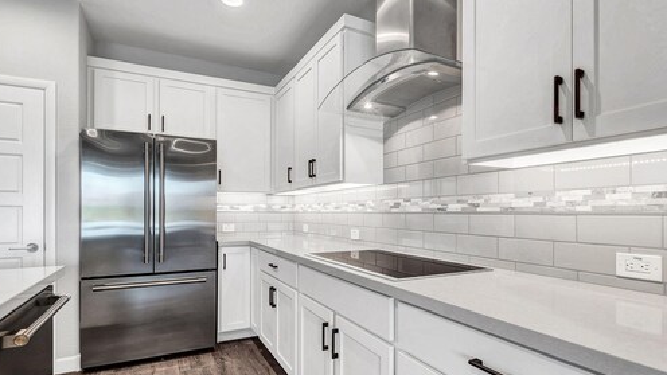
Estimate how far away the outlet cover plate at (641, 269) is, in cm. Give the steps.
Edges: (615, 264), (662, 269)
True span ≈ 15.0 cm
Span in the image = sqrt((662 - 615)^2 + (269 - 264)^2) = 47 px
Focal length ≈ 360 px
Depth = focal length * true span / span in the image = 360 * 15.0 / 47 = 114.9 cm
